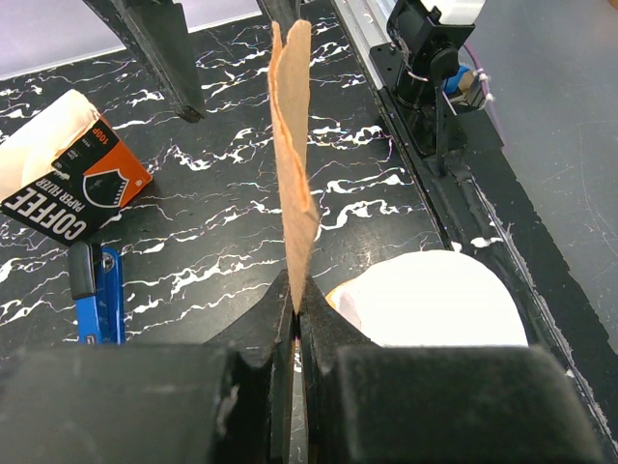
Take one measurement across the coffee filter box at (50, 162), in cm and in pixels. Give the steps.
True span: about 13.6 cm
Edge pixels: (22, 128), (101, 224)
Apparent span = sqrt((101 - 22)^2 + (224 - 128)^2) = 124 px
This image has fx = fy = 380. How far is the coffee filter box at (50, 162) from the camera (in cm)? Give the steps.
Depth = focal length * true span / apparent span = 380 * 13.6 / 124 = 41.7 cm
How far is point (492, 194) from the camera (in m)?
0.477
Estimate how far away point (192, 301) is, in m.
0.443
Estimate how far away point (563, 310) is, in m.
0.424
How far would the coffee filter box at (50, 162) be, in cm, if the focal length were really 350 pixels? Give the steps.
Depth = focal length * true span / apparent span = 350 * 13.6 / 124 = 38.4 cm
